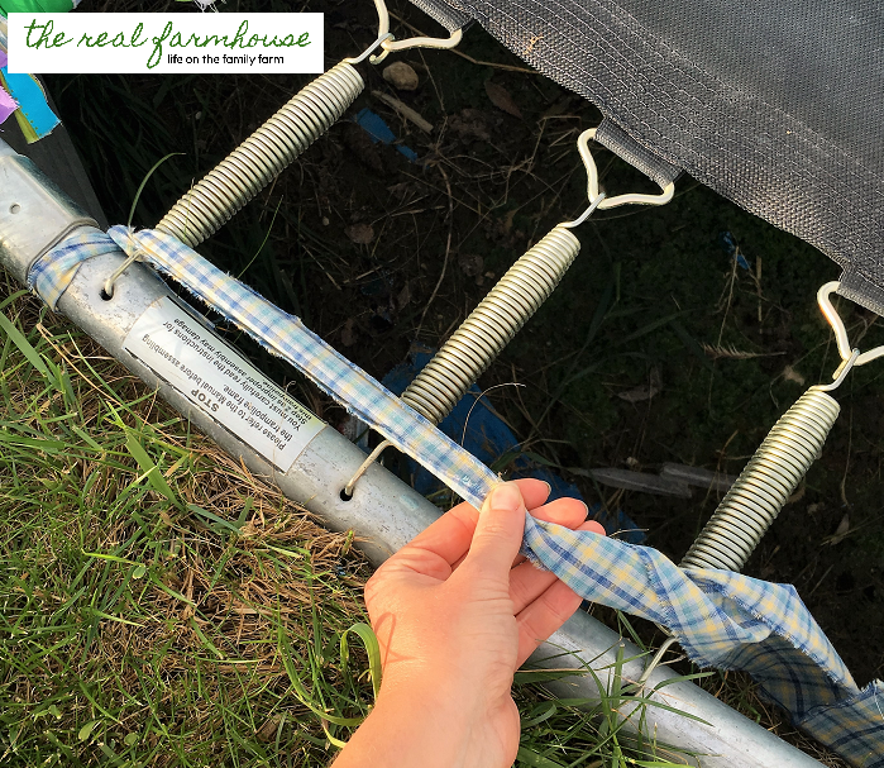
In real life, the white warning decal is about 112 mm long.
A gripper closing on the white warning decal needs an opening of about 35 mm.
